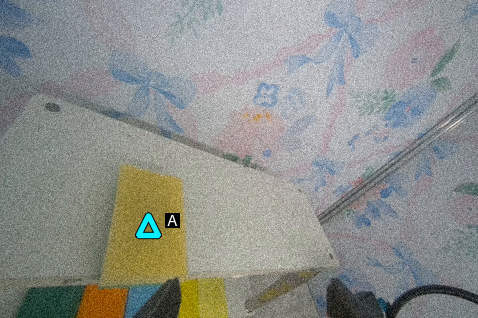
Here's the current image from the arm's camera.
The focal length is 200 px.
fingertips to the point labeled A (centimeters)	15.6
